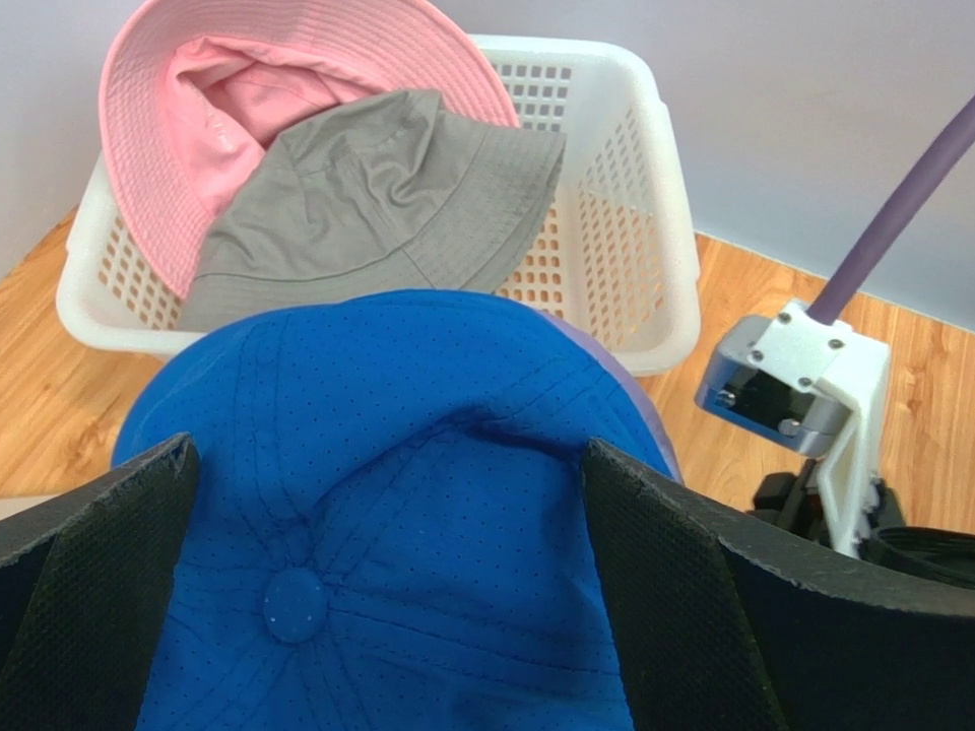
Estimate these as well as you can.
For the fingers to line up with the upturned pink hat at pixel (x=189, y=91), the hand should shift 13.3 centimeters to the left.
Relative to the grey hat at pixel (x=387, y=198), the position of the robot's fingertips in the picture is lower.
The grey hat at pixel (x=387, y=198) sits 34.3 centimeters from the gripper's fingertips.
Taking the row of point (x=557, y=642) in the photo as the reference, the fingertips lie above it.
